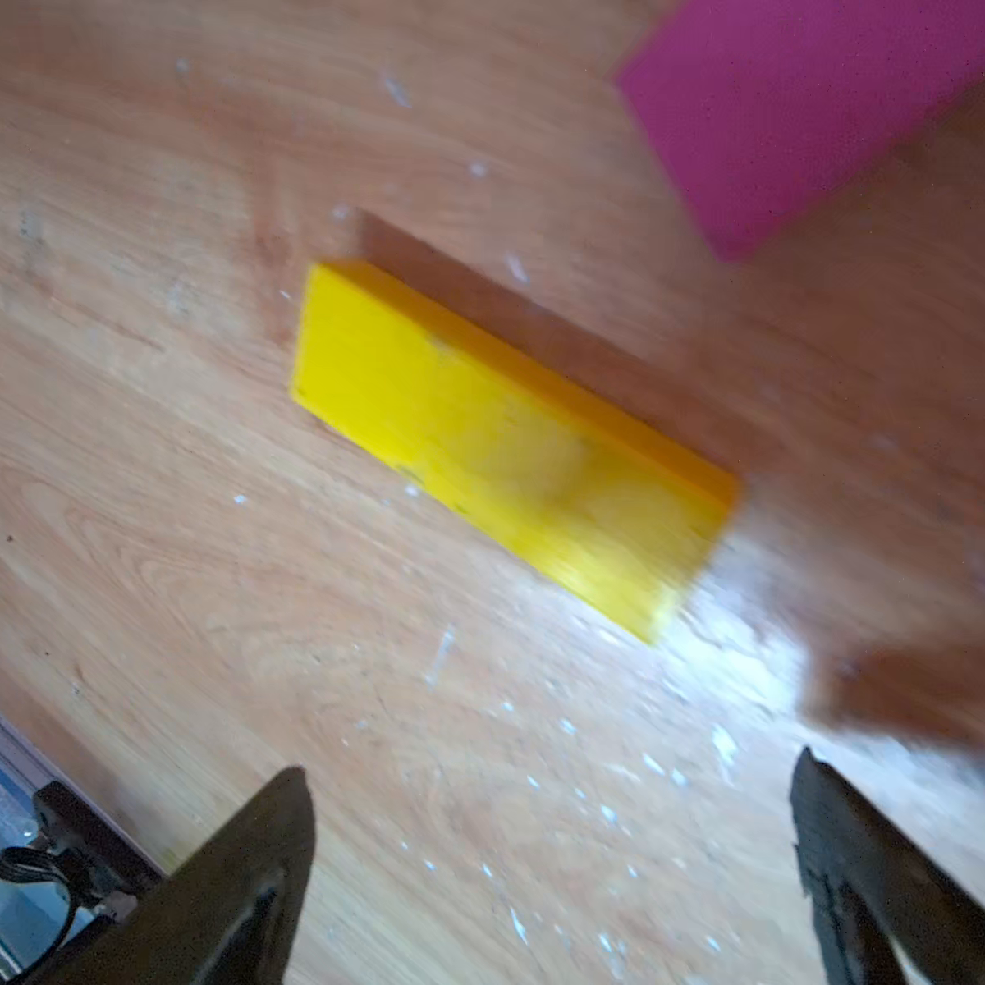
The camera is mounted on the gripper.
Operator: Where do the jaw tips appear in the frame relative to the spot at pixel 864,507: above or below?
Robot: In the frame, the jaw tips are below the spot at pixel 864,507.
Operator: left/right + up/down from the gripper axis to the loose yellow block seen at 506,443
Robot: It's 0.9 cm left and 5.0 cm up in the gripper's frame.
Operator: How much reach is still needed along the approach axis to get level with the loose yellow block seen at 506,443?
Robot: About 2.8 cm, forward only.
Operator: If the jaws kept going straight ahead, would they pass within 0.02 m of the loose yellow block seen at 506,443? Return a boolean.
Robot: False
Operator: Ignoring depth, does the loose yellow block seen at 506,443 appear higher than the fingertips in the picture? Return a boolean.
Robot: True.
